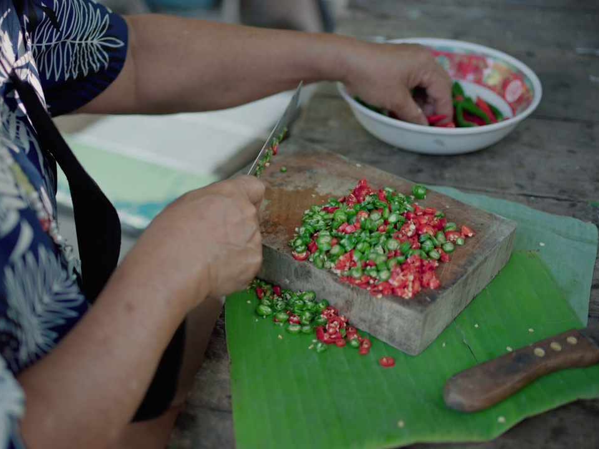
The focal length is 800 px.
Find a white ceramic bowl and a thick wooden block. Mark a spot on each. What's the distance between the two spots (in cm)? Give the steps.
White ceramic bowl: pixel (475, 82), depth ≈ 100.9 cm
Thick wooden block: pixel (356, 300), depth ≈ 69.7 cm
Gap across the image ≈ 32.0 cm
Depth gap = 100.9 - 69.7 = 31.2 cm
Straight-line distance = sqrt(gap across the image^2 + depth gap^2) = sqrt(32.0^2 + 31.2^2) = 44.7 cm
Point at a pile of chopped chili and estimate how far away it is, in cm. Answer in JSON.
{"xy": [379, 239], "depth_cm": 70.8}
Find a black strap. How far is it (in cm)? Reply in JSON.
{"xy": [100, 244], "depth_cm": 77.3}
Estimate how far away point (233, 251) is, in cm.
67.2
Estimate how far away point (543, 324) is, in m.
0.70
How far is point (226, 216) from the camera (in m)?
0.68
